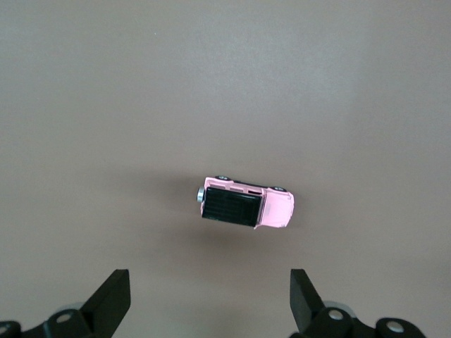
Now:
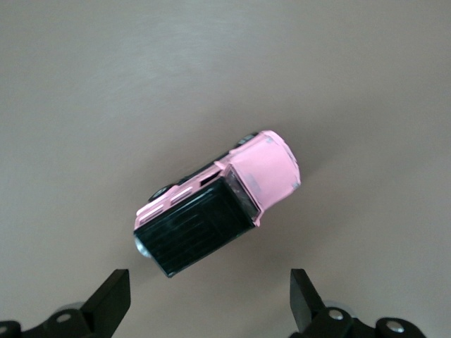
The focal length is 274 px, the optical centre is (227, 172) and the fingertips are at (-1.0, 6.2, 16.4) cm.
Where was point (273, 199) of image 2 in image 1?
[268, 223]
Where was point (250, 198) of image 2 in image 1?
[261, 214]
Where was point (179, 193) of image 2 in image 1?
[235, 187]
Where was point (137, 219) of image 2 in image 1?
[207, 182]
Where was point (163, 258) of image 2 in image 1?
[208, 207]
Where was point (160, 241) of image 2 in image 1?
[214, 200]
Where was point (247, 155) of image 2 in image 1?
[275, 196]
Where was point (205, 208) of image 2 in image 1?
[244, 202]
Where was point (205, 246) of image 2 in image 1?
[229, 217]
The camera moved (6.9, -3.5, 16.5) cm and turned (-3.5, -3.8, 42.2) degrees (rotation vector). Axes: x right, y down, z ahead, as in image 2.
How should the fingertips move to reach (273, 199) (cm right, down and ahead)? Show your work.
Same point in image 1: (268, 223)
Lens distortion: small
With the camera's turn undone = (268, 223) rotated by (3.5, 3.8, -42.2) degrees = (303, 161)
Parallax in y = 161 − 199 = -38 px
Pixels from centre = 161 − 172 = -11 px
Depth = (focal length × move down − pixels from centre × move ahead) / parallax = (274 × (-3.5) − (-11) × 16.5) / (-38) = (-959 − (-181.5)) / (-38) = -777.5 / (-38) = 20.5 cm
Right of the camera = (x − centre x) × depth / focal length = (273 − 227) × 20.5 / 274 = 3.4 cm
Down from the camera = (y − centre y) × depth / focal length = (199 − 172) × 20.5 / 274 = 2.0 cm
From the fingertips = (right, down, depth) − fingertips = (3.4, 2.0, 20.5) − (-1.0, 6.2, 16.4) = (4.4, -4.2, 4.1) cm
Would closing now pinch that exact spot? no
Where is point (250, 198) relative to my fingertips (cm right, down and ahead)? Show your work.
Same point in image 1: (261, 214)
Lens distortion: small
With the camera's turn undone = (261, 214) rotated by (3.5, 3.8, -42.2) degrees = (292, 159)
Parallax in x = 292 − 250 = 42 px
Pixels from centre = 292 − 227 = 65 px
Depth = (focal length × move right − pixels from centre × move ahead) / parallax = (274 × 6.9 − 65 × 16.5) / 42 = (1890.6 − 1072.5) / 42 = 818.1 / 42 = 19.5 cm
Right of the camera = (x − centre x) × depth / focal length = (250 − 227) × 19.5 / 274 = 1.6 cm
Down from the camera = (y − centre y) × depth / focal length = (198 − 172) × 19.5 / 274 = 1.9 cm
From the fingertips = (right, down, depth) − fingertips = (1.6, 1.9, 19.5) − (-1.0, 6.2, 16.4) = (2.6, -4.3, 3.1) cm
Would closing now pinch that exact spot? no
